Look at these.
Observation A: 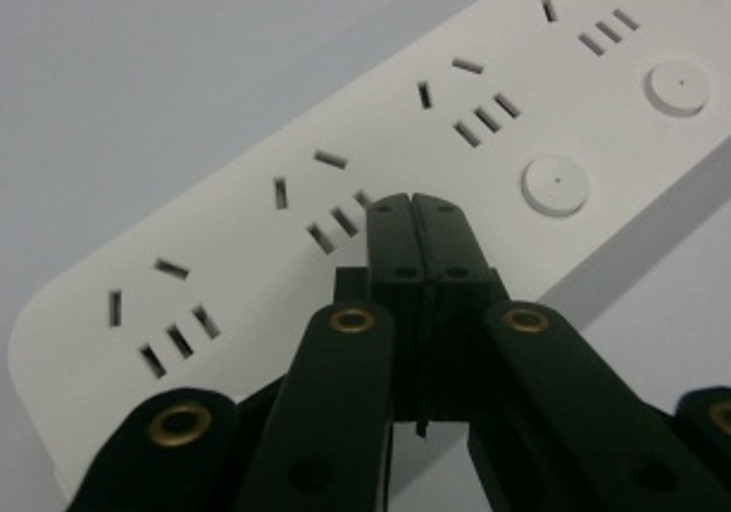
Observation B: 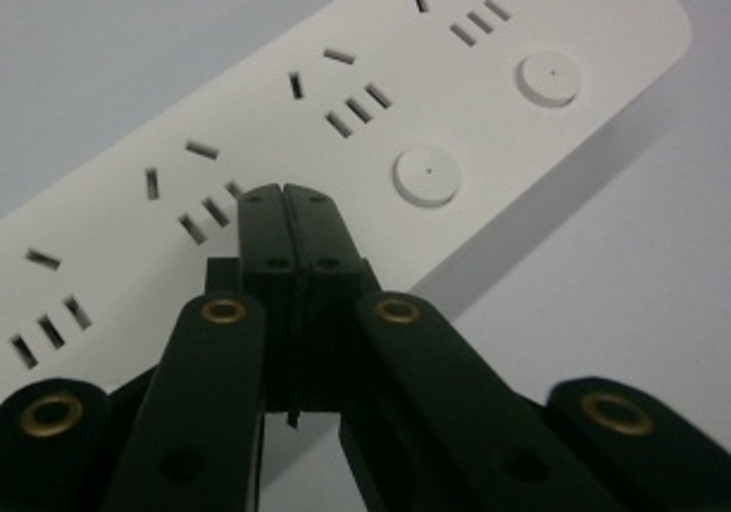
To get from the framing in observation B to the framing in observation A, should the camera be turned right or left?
left

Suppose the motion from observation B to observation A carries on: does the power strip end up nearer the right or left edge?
right

